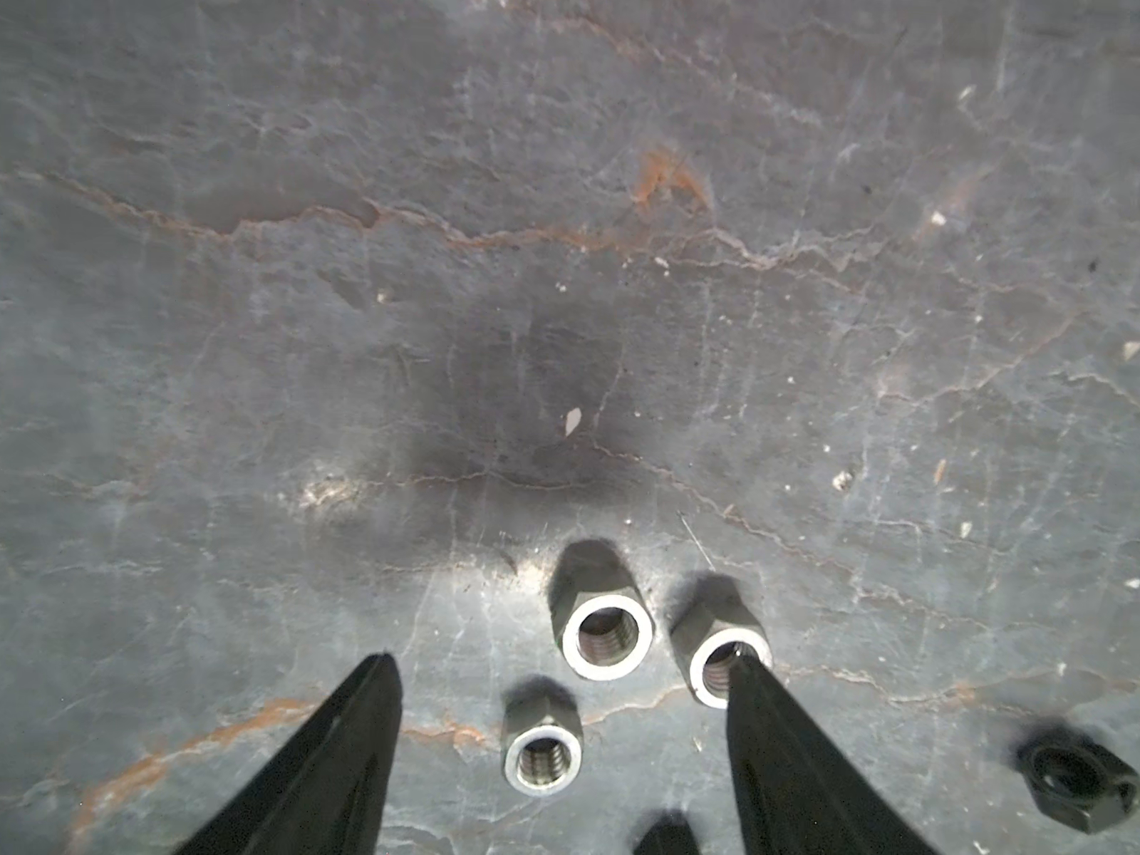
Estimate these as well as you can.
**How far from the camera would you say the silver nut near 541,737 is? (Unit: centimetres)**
Around 13.5 centimetres

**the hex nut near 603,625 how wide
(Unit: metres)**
Around 0.024 metres

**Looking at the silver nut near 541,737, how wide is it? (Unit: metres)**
Around 0.021 metres

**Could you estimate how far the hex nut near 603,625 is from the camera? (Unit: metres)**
Around 0.134 metres

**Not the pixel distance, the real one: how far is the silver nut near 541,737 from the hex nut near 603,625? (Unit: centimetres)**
Around 3.5 centimetres

